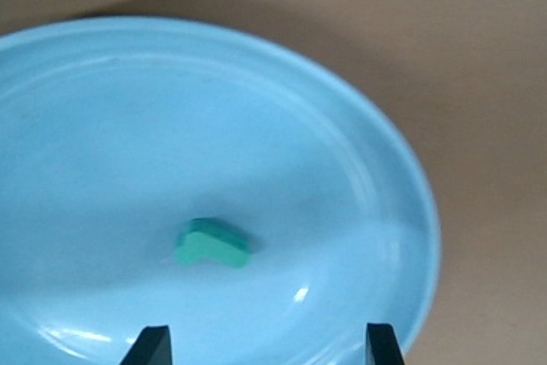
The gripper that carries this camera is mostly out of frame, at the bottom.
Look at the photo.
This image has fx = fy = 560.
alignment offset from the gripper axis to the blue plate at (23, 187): left: 81 mm, up: 46 mm
